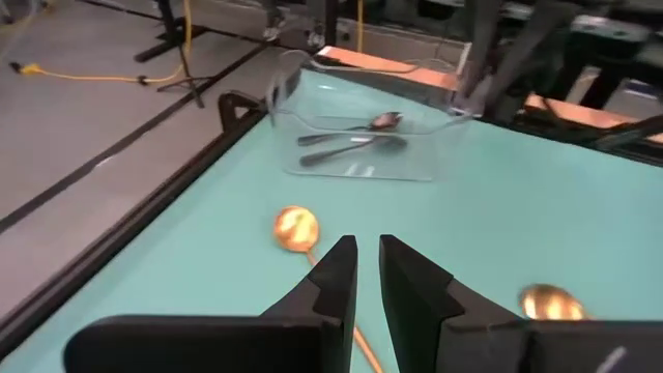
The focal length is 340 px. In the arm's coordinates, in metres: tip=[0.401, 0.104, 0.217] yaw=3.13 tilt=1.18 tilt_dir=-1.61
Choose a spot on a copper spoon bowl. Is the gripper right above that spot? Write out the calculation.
Copper spoon bowl: at (295, 225)
Spot straight below the gripper: below the picture
Error right in the picture ~ -0.041 m
Error up in the picture ~ 0.184 m
Picture right, in the arm's axes = (cos(yaw), sin(yaw)) = (cos(3.13), sin(3.13)) = (-1.000, 0.012)
Picture up, in the arm's axes = (-sin(yaw), cos(yaw)) = (-0.012, -1.000)
Move = error right * picture right + error up * picture up = -0.041 * (-1.000, 0.012) + 0.184 * (-0.012, -1.000) = (0.039, -0.184) m
Goal = tip + move = (0.401, 0.104) + (0.039, -0.184) = (0.440, -0.080) m
Length of the move = sqrt(0.039**2 + (-0.184)**2) = 0.188 m
Lined up (within 0.02 m)? 0.188 >= 0.02, so no
